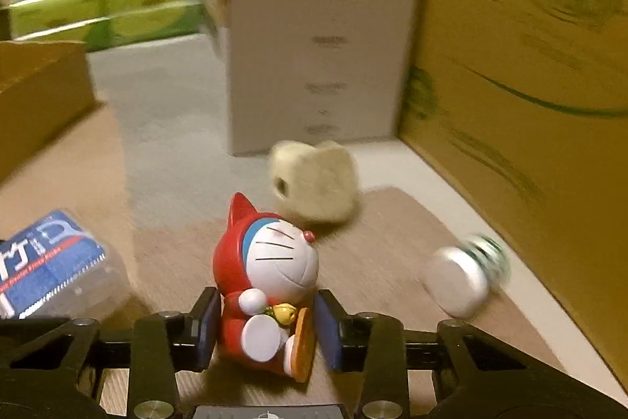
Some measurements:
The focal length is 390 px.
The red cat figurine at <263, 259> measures 3.4 centimeters across.
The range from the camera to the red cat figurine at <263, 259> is 12.8 centimeters.
